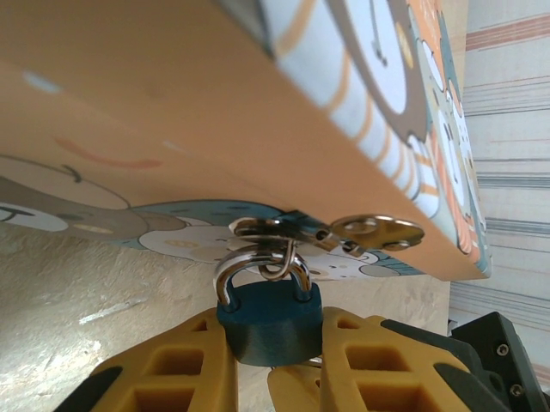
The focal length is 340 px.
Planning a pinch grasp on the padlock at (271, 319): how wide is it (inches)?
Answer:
Approximately 1.0in
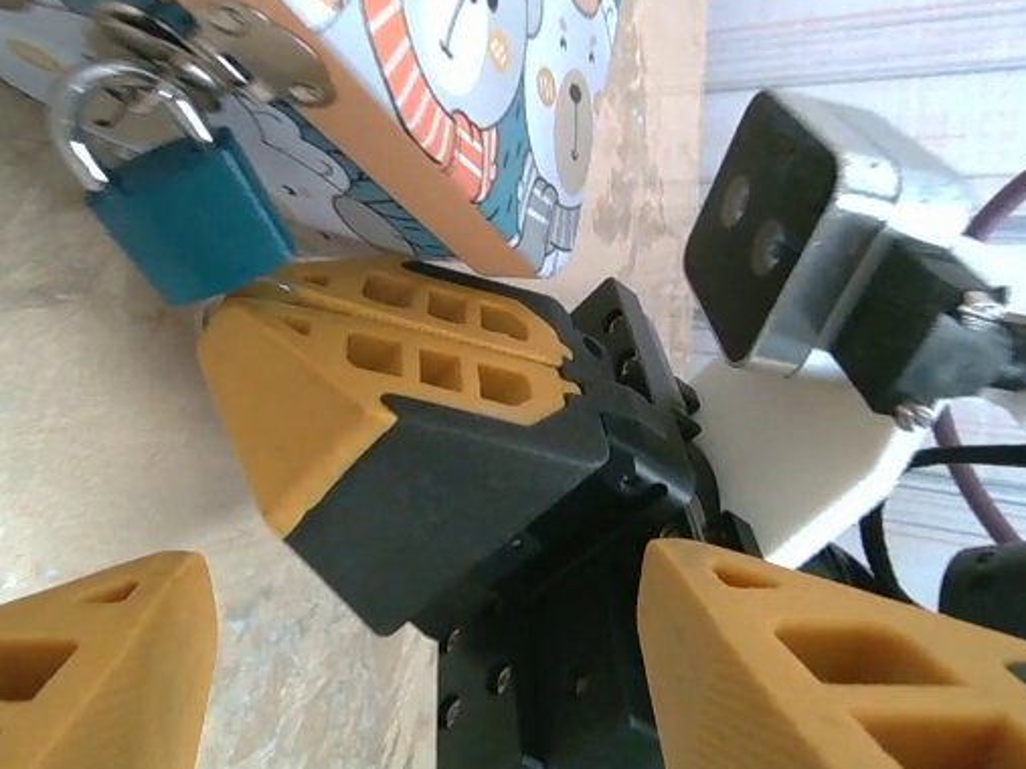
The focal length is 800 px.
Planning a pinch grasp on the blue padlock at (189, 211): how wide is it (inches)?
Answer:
Approximately 0.9in
